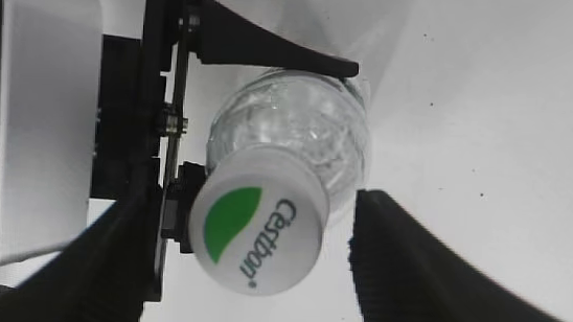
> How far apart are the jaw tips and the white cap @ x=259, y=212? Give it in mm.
The fingertips are 5 mm from the white cap @ x=259, y=212.
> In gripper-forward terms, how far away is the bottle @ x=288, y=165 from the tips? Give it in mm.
9 mm along the approach axis.
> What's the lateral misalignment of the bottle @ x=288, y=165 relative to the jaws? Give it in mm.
9 mm to the right or so.
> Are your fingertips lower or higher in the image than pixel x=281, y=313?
In the image, the fingertips appear higher than pixel x=281, y=313.
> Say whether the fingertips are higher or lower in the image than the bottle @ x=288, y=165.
In the image, the fingertips appear lower than the bottle @ x=288, y=165.
